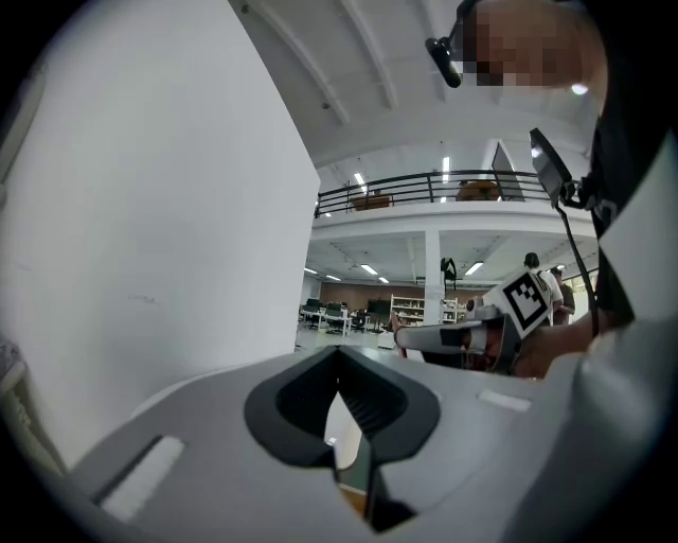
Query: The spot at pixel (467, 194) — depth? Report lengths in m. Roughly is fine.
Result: About 2.39 metres
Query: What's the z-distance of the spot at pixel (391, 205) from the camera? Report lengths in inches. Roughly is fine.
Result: About 125 inches
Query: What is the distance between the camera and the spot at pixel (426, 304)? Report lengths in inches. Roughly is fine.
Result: About 84 inches
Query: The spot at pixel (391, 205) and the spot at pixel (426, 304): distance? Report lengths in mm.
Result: About 2170 millimetres
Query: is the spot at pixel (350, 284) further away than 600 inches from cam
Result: No
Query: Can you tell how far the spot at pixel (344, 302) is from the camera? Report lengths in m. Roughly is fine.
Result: About 6.17 metres
